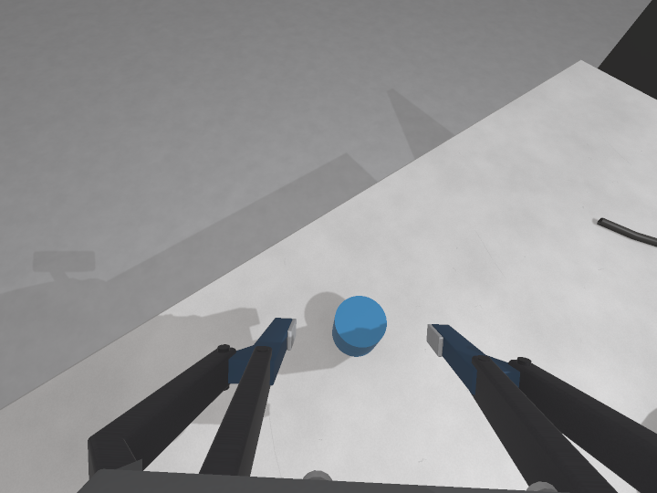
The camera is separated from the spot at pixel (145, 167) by 1.167 m.
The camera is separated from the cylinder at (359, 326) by 0.179 m.
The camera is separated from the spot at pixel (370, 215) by 0.253 m.
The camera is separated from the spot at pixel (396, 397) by 0.187 m.
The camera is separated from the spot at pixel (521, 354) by 0.203 m.
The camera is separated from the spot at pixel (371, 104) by 1.405 m.
